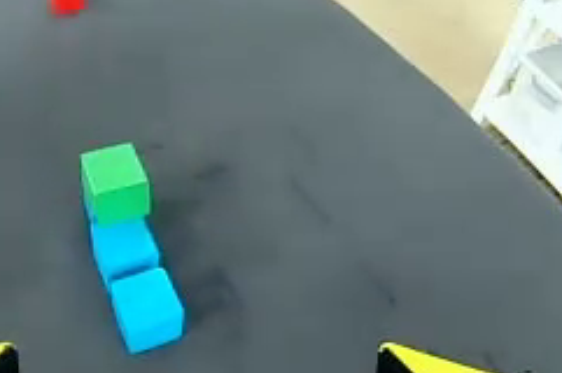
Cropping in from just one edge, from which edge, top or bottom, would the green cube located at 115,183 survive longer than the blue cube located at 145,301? bottom
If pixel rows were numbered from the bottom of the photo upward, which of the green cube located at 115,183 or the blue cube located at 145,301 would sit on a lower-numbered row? the blue cube
